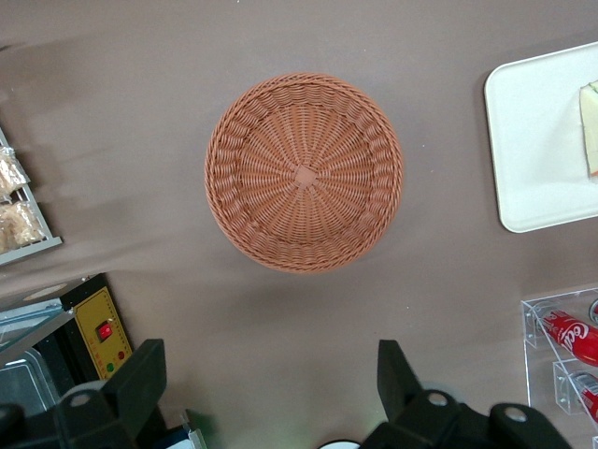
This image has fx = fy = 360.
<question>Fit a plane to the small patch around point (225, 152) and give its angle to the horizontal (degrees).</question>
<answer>57 degrees.</answer>
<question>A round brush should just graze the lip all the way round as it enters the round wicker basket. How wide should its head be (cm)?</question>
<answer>27 cm.</answer>
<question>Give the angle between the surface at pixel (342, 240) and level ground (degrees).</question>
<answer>50 degrees.</answer>
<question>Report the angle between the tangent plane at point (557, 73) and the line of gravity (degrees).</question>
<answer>89 degrees.</answer>
